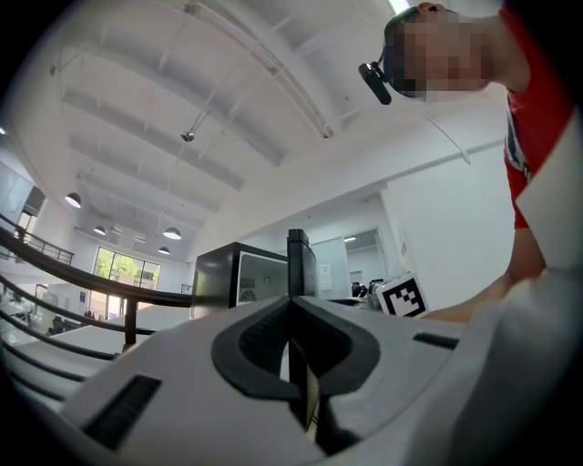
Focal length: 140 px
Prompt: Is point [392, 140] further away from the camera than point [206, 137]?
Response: No.

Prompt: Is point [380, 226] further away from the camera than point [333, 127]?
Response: Yes.

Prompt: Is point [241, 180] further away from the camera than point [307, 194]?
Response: Yes.

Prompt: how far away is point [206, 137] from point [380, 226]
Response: roughly 4.5 m

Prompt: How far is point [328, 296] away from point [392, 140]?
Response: My estimate is 3.5 m.

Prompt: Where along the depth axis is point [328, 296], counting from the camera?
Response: It's 3.4 m away.

